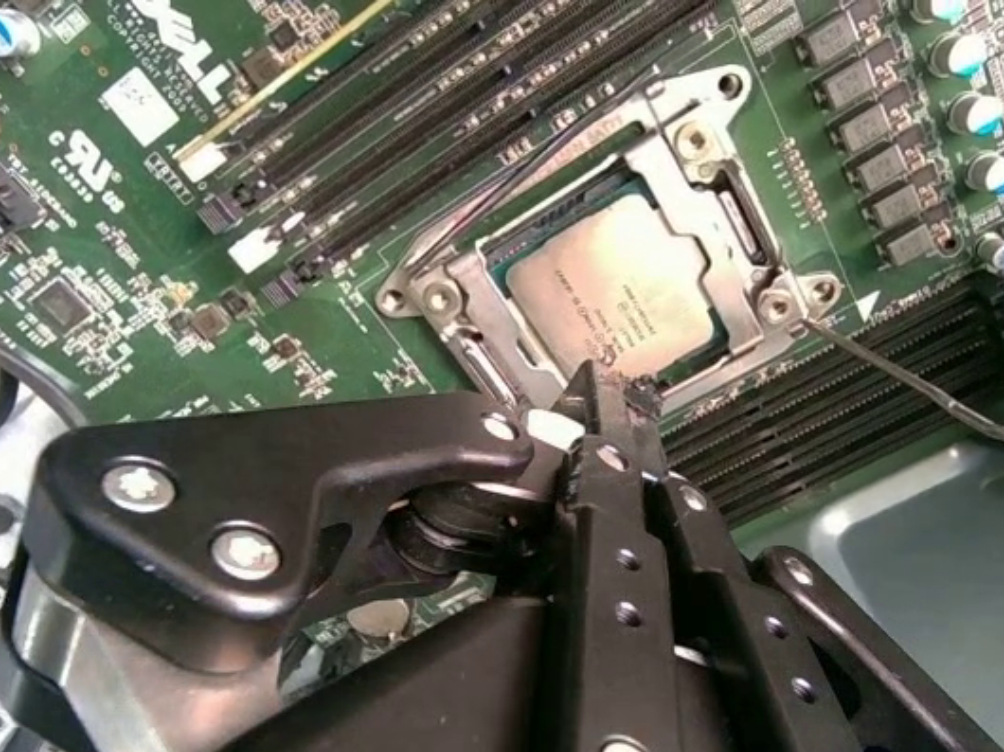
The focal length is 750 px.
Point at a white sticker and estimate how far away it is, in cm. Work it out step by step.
Location: (131, 95)
Endpoints: (123, 122), (158, 92)
Apparent span = sqrt((158 - 123)**2 + (122 - 92)**2) = 46 px
Real span ~ 1.1 cm
Distance = focal length * real span / apparent span = 750 * 1.1 / 46 = 17.9 cm
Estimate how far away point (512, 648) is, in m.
0.080
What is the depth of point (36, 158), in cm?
17.3
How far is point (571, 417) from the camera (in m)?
0.140
